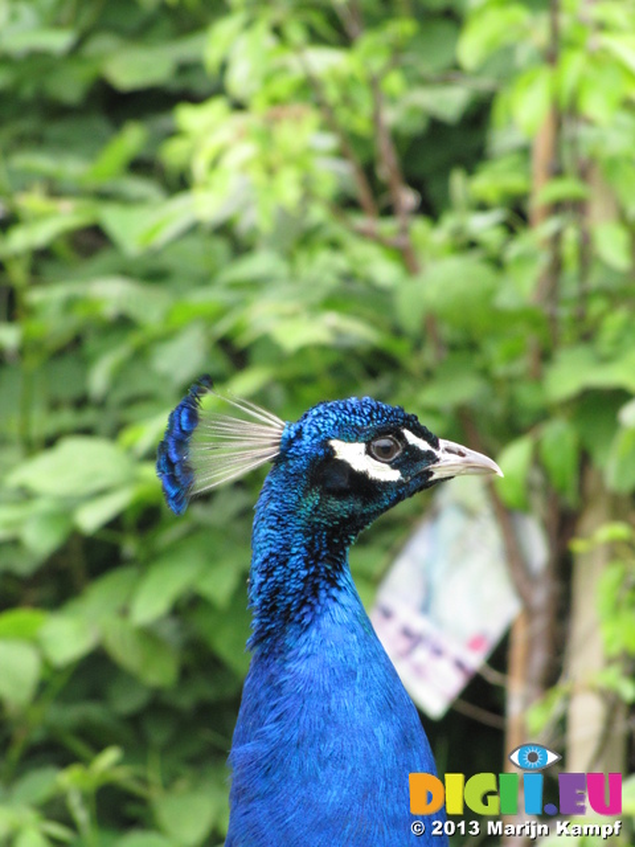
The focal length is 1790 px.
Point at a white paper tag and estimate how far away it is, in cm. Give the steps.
Pixel: (450, 593)
Opposite edges: (416, 702), (482, 482)
Size in pixels = sqrt((482 - 416)^2 + (702 - 482)^2) = 230 px
Real size ≈ 13.0 cm
Depth = focal length * real size / size in pixels = 1790 * 13.0 / 230 = 101.2 cm
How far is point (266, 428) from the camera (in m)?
0.691
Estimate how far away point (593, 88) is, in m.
0.876
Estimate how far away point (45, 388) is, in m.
1.287
